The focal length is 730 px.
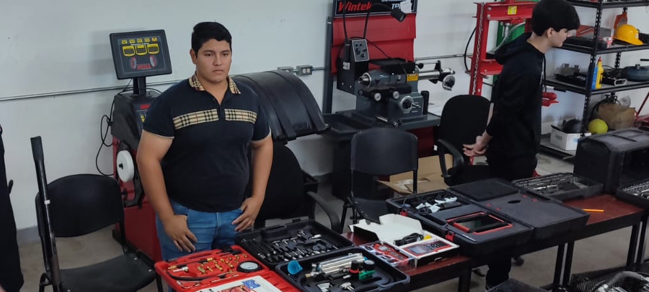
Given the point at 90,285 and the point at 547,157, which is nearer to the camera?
the point at 90,285

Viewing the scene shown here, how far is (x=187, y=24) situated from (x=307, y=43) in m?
0.89

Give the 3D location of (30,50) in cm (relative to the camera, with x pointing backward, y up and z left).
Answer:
(-381, 51, 159)

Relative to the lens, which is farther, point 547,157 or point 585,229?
point 547,157

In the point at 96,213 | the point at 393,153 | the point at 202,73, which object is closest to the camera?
the point at 202,73

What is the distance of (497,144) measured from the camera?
3417 mm

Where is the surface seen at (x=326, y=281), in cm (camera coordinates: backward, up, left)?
(-224, -42, 0)

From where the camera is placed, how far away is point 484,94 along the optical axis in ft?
19.7

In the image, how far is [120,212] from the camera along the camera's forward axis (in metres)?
3.09

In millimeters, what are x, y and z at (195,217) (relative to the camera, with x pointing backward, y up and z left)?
(-2623, -260, 473)

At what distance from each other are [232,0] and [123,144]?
4.01 feet

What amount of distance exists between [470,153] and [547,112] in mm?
3251

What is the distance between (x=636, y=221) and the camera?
3066 mm

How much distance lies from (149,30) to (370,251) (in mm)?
2243

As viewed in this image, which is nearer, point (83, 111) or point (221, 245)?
point (221, 245)

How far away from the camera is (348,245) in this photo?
2.48m

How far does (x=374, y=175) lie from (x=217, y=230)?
1.29 m

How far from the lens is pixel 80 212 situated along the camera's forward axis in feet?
9.66

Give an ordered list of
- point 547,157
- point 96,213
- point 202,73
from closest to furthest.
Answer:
point 202,73
point 96,213
point 547,157

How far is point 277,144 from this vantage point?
3.59 metres

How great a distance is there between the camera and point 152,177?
8.36 feet

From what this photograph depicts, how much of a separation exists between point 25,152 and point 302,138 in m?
1.83

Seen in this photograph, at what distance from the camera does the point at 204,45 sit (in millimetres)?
2482
